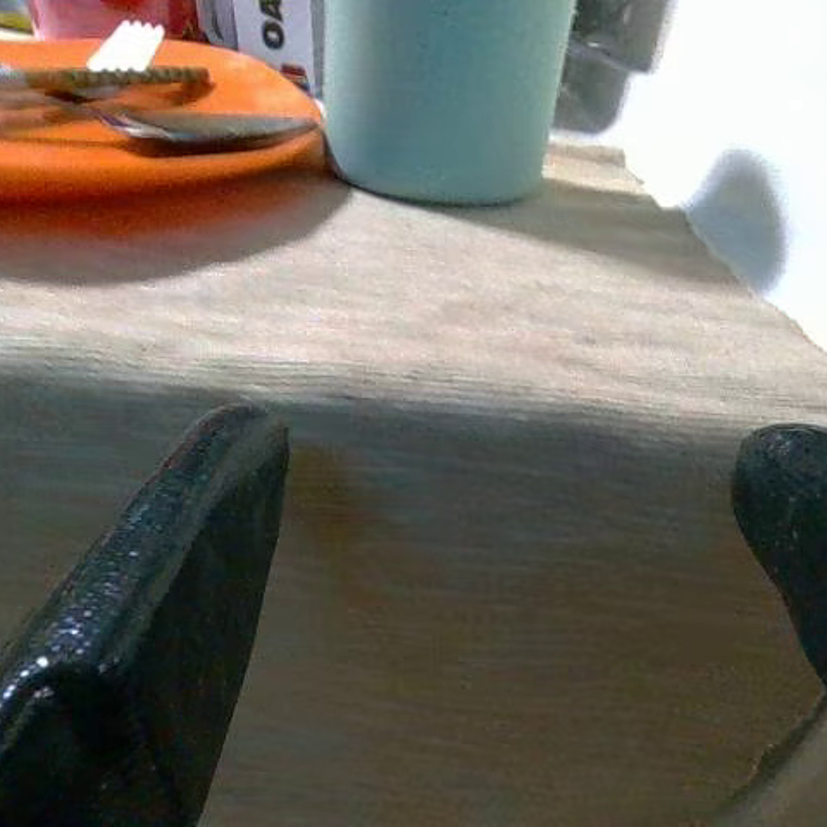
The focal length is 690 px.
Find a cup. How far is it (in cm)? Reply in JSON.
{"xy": [443, 97], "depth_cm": 20.9}
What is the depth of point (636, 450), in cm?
12.2
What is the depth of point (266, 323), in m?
0.13
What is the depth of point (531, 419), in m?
0.12
